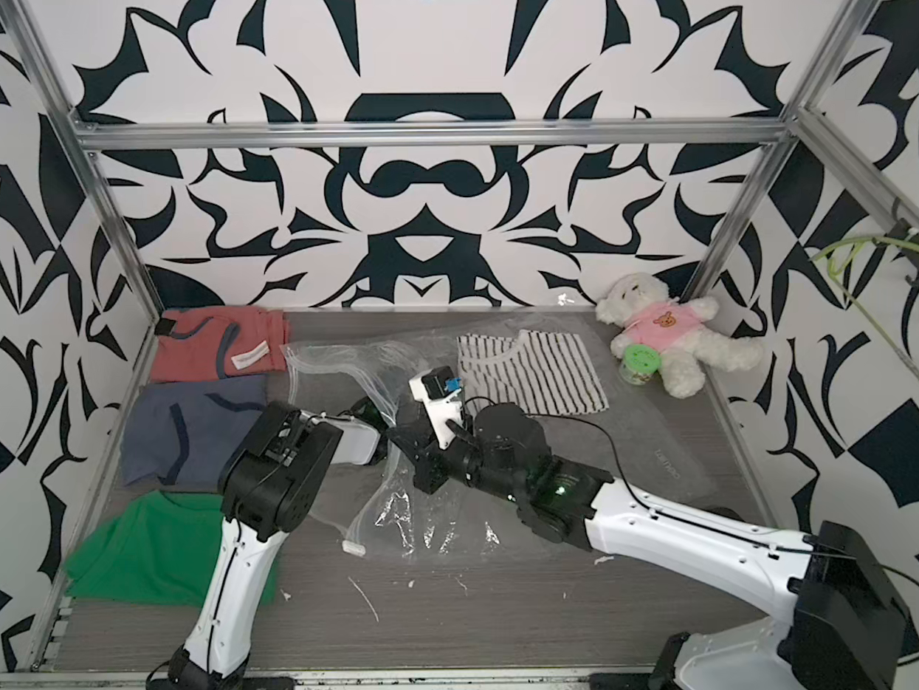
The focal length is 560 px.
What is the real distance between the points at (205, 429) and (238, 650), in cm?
43.0
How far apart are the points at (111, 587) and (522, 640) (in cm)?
61.9
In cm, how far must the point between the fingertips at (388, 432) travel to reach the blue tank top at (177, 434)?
45.7
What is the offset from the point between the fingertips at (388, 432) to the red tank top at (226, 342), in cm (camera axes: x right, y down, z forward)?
-33.0, -13.7, 36.8
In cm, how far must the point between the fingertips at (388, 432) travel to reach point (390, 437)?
0.8
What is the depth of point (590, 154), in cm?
98.9
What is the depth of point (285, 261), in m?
1.16
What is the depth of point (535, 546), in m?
0.90
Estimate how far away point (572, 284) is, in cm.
121.6
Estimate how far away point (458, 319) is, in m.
1.22
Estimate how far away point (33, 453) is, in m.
0.87
